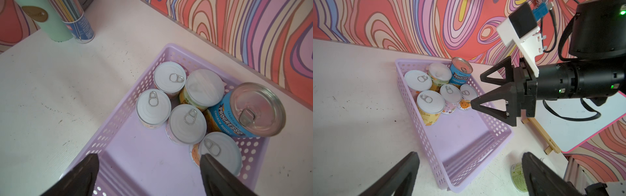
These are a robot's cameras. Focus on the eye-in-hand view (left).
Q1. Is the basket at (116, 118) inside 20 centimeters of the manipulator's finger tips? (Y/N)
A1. Y

